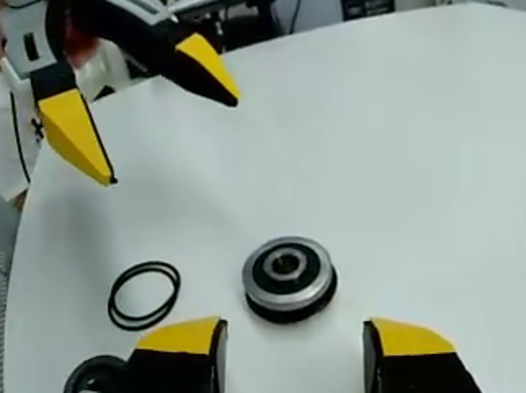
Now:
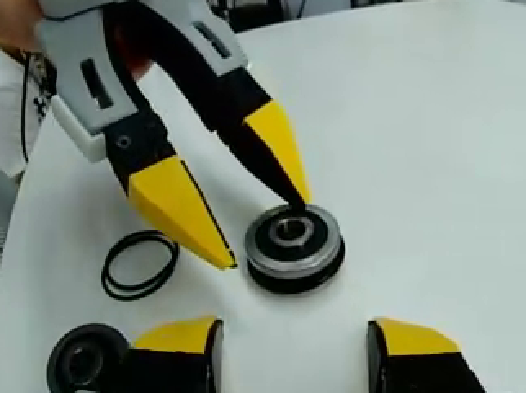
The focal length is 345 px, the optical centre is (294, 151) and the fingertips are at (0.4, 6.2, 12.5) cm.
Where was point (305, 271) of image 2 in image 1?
[300, 303]
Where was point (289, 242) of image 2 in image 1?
[284, 276]
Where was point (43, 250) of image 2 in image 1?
[49, 277]
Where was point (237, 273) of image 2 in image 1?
[237, 303]
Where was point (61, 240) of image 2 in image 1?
[66, 269]
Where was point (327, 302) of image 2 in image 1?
[322, 329]
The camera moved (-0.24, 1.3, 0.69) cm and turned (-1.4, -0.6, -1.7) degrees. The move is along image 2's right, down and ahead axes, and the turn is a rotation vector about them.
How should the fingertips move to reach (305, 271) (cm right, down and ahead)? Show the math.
In image 1: (300, 303)
Lens distortion: too large to triangulate
Estimated depth ≈ 13.0 cm
Right of the camera ≈ 0.4 cm
Down from the camera ≈ 4.7 cm
From the fingertips = (right, down, depth) − fingertips = (0.4, 4.7, 13.0) − (0.4, 6.2, 12.5) = (0.0, -1.5, 0.5) cm
Between the fingers? maybe
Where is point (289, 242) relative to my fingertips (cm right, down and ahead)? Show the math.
In image 1: (284, 276)
Lens distortion: too large to triangulate
Estimated depth ≈ 13.9 cm
Right of the camera = (x − centre x) × depth / focal length = (289 − 294) × 13.9 / 345 = -0.2 cm
Down from the camera = (y − centre y) × depth / focal length = (242 − 151) × 13.9 / 345 = 3.7 cm
From the fingertips = (right, down, depth) − fingertips = (-0.2, 3.7, 13.9) − (0.4, 6.2, 12.5) = (-0.6, -2.5, 1.4) cm
Between the fingers? no
